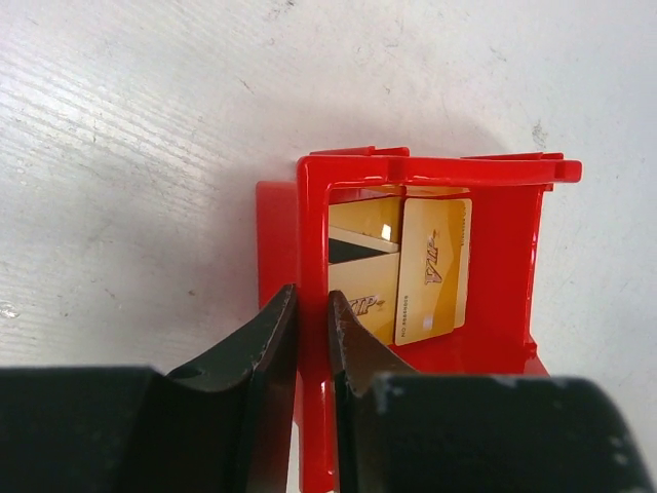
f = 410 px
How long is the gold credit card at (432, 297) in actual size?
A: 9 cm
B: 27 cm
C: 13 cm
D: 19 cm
A
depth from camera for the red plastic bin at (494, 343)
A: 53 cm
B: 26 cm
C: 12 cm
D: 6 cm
B
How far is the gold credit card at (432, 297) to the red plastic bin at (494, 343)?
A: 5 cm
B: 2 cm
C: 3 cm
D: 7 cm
A
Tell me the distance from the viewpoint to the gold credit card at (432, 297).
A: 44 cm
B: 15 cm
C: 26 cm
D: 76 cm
C
